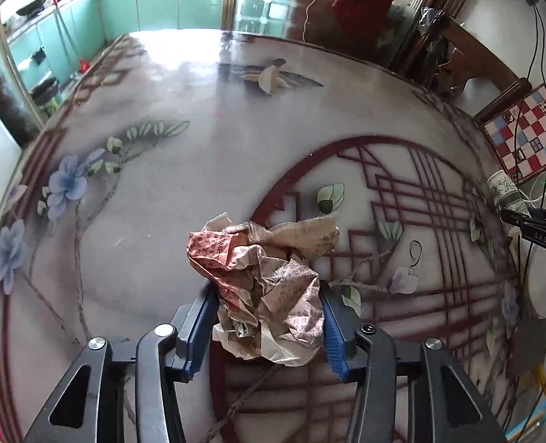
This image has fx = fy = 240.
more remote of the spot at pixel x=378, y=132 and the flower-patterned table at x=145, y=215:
The spot at pixel x=378, y=132
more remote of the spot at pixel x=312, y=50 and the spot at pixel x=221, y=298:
The spot at pixel x=312, y=50
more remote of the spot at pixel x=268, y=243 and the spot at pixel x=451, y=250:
The spot at pixel x=451, y=250
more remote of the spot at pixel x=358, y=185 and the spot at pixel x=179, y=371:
The spot at pixel x=358, y=185
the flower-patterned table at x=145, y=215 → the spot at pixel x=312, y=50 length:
34.9 cm
